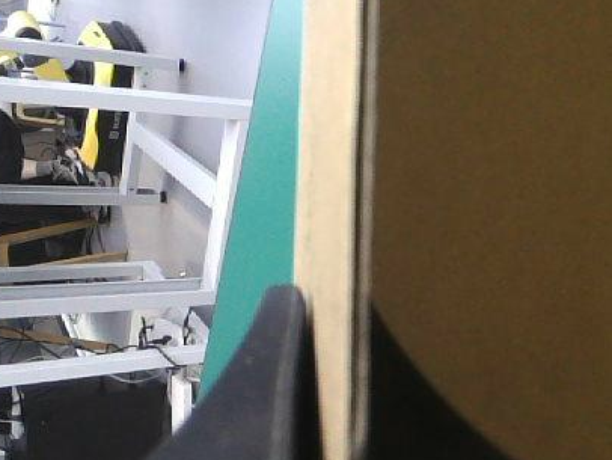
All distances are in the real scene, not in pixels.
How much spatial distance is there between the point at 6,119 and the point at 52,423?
70.23 inches

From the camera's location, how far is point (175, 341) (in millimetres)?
2356

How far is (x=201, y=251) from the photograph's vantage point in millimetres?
2620

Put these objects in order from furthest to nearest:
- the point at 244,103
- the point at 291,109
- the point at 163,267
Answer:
the point at 163,267
the point at 244,103
the point at 291,109

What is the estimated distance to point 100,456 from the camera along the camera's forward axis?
234.4cm

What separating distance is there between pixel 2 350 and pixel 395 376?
322.5 cm

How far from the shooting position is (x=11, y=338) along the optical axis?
2.99 meters

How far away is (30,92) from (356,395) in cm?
188.2

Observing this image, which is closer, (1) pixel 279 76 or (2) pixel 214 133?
(1) pixel 279 76

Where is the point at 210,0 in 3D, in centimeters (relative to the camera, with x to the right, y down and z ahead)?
(-36.1, -86.2, 273.5)

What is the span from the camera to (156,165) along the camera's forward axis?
3.04 m

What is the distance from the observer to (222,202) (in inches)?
85.32

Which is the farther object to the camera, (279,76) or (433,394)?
(279,76)

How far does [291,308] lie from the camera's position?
0.11 m

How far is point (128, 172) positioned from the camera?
3.08 meters

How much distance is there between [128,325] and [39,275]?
15.21 inches

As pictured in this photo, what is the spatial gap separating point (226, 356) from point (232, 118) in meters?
1.50

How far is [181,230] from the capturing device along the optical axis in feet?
9.13

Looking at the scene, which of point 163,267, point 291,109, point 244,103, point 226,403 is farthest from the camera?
point 163,267

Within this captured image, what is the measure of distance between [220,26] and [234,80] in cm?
25.4

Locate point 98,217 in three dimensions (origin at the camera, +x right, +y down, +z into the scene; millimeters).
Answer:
(-994, -61, 3609)

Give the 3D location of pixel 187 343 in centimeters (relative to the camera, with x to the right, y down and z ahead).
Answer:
(-35.8, 33.8, 231.9)

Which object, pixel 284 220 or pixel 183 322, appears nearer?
pixel 284 220
